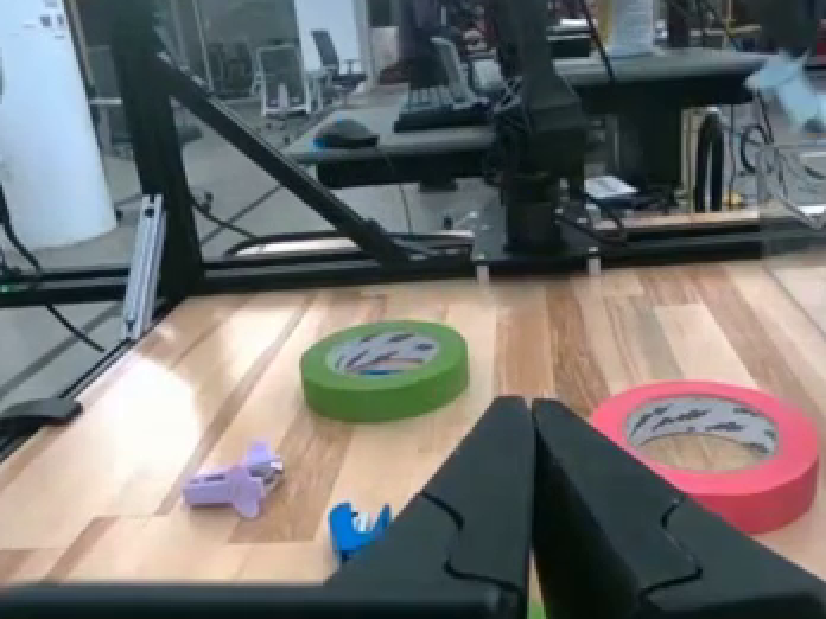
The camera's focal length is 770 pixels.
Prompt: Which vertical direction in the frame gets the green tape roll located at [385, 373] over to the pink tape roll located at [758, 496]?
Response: down

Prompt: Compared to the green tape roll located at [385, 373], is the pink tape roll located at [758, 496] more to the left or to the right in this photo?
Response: right

